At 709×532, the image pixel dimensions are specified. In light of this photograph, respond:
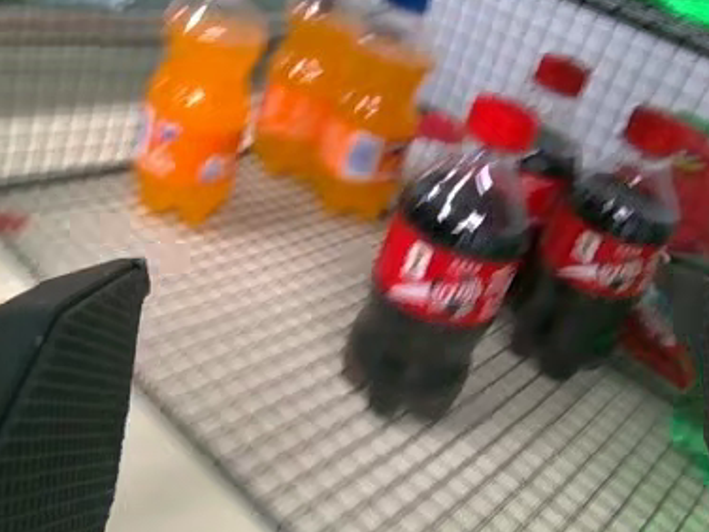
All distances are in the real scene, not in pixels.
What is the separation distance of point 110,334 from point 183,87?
34.8 centimetres

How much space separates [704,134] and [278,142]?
303mm

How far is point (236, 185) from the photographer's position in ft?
1.690

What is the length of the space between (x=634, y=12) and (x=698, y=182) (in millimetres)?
289

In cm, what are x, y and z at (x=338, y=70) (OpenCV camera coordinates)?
(-1.0, -12.8, 48.6)

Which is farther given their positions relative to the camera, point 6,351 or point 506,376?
point 506,376

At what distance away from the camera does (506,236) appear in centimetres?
33.7

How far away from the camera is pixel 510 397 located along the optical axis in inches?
16.17

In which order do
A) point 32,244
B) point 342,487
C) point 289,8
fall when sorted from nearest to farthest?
point 342,487 → point 32,244 → point 289,8

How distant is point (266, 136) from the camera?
0.534 metres

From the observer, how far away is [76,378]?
0.076m

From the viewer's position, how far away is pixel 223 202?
0.481 metres

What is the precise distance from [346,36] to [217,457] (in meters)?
0.288

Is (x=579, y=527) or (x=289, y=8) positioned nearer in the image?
(x=579, y=527)

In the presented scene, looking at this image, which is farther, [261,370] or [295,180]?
[295,180]

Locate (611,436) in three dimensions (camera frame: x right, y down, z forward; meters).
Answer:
(0.139, 0.092, 0.408)

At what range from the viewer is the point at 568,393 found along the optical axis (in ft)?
1.412

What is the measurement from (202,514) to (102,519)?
0.709 ft

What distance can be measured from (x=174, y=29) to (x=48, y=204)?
129 millimetres

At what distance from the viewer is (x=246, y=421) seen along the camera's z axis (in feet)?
1.102

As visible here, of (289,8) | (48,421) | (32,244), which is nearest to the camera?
(48,421)

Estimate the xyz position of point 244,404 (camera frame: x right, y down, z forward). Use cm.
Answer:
(-5.0, 6.4, 34.5)

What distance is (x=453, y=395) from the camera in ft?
1.261
